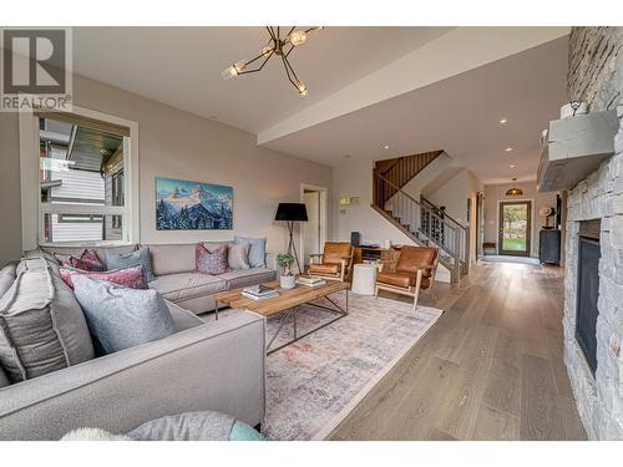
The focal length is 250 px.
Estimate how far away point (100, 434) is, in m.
0.661
